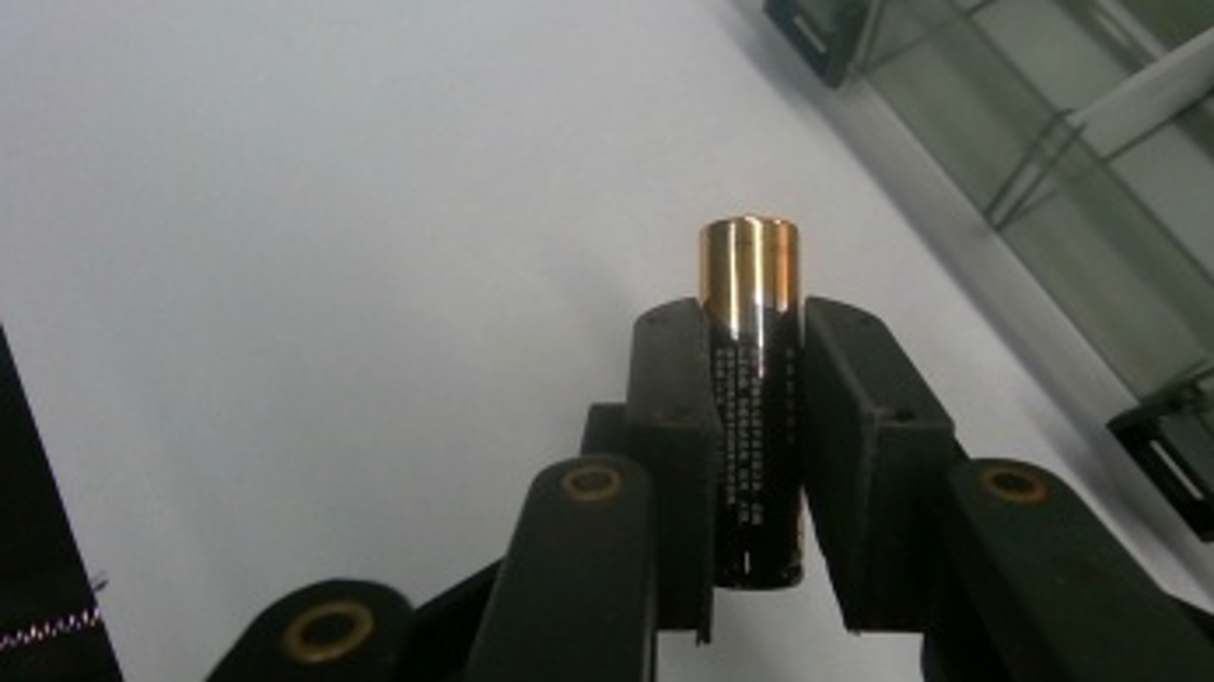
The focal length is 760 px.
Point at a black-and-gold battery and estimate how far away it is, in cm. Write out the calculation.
Location: (750, 243)
Edges: (750, 218), (750, 585)
Span in the image = 585 - 218 = 367 px
Physical span ~ 4.9 cm
Distance from the camera = focal length * physical span / span in the image = 760 * 4.9 / 367 = 10.1 cm
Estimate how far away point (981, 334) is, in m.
0.158
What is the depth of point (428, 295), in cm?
16.6
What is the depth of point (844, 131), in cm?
17.4
